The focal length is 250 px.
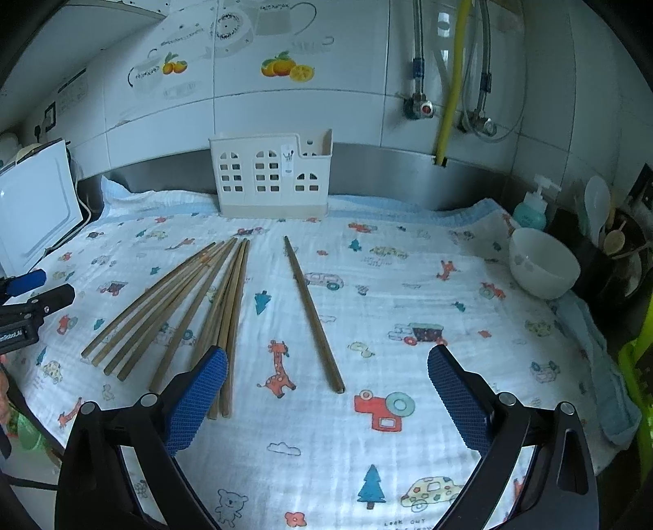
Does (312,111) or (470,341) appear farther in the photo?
(312,111)

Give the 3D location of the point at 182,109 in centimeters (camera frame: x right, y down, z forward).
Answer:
(-29.5, -34.6, 36.8)

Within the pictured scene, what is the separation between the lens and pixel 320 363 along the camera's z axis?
0.196 metres

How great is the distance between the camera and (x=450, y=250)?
34.2 cm

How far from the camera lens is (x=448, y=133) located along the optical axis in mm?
387

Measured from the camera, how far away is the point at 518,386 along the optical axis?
0.166 meters

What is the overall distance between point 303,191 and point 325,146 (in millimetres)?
87

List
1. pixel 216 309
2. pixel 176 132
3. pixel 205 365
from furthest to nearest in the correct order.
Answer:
pixel 176 132 → pixel 216 309 → pixel 205 365

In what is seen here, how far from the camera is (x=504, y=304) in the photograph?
10.02 inches

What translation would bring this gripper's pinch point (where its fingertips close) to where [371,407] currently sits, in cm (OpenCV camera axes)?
(3.3, 6.0, 3.6)

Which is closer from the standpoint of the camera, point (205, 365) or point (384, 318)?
point (205, 365)

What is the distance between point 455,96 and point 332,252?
1.257 ft

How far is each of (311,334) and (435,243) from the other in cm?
25.0

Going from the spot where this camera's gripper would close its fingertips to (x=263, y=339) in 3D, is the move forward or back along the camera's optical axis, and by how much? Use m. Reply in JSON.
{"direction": "forward", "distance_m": 0.083}

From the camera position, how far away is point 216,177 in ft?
1.190

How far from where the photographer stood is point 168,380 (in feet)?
0.550

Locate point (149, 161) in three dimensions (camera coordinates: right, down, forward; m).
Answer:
(-0.390, -0.258, 0.412)

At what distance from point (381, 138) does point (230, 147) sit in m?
0.279

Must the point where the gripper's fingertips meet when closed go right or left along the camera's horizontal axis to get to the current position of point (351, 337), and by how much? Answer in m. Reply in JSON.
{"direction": "right", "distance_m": 0.022}

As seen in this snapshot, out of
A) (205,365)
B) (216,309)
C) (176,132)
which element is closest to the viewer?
(205,365)

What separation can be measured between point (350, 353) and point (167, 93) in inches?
23.05

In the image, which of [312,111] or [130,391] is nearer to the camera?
[130,391]

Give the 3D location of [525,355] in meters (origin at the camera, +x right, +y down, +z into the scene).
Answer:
(0.211, 0.083, 0.193)

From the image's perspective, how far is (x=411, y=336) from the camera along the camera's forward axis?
0.220 meters

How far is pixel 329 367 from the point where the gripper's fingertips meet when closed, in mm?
74

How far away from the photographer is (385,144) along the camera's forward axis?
429 millimetres

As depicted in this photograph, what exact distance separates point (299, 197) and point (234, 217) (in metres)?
0.119
